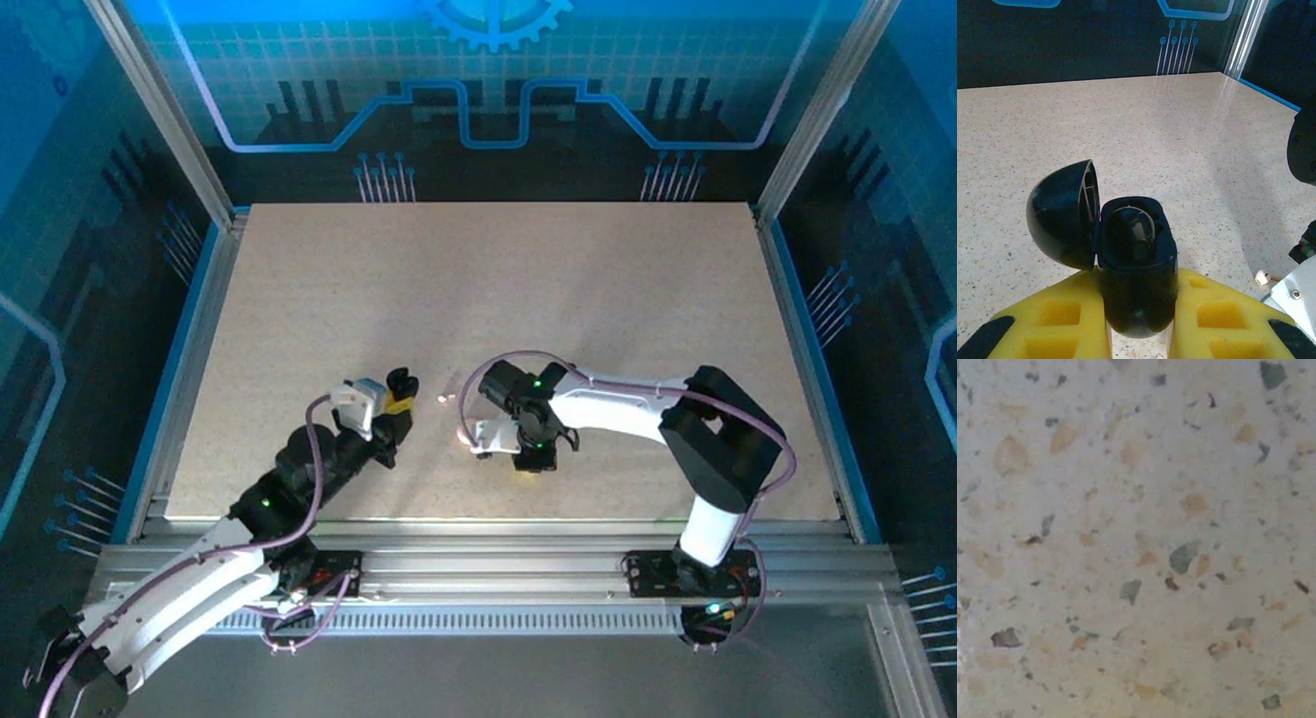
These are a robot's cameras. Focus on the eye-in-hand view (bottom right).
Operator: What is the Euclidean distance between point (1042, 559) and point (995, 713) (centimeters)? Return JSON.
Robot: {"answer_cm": 2.2}
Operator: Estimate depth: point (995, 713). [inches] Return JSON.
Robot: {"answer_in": 3.5}
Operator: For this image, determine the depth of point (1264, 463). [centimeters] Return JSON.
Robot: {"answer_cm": 7.7}
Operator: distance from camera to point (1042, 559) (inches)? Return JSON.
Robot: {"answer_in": 3.3}
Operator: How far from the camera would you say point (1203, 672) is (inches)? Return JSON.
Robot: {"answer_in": 3.3}
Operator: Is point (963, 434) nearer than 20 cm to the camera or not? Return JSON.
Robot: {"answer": true}
